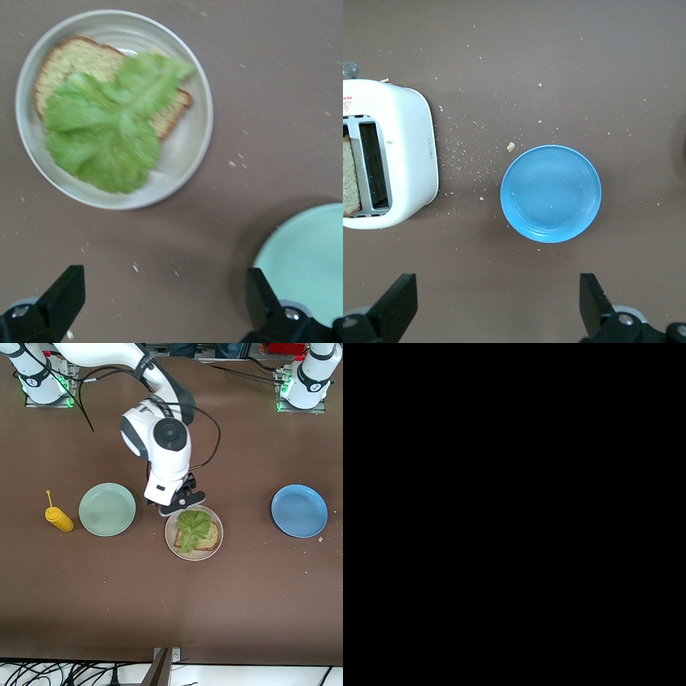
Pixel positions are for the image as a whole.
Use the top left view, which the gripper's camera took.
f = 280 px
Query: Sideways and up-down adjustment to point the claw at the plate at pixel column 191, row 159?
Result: Right by 18 millimetres, up by 58 millimetres.
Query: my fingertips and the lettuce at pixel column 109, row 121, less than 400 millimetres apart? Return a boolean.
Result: True
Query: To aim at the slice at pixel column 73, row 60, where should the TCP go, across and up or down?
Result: Left by 101 millimetres, up by 158 millimetres.
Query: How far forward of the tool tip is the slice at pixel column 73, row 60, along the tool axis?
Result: 133 millimetres.
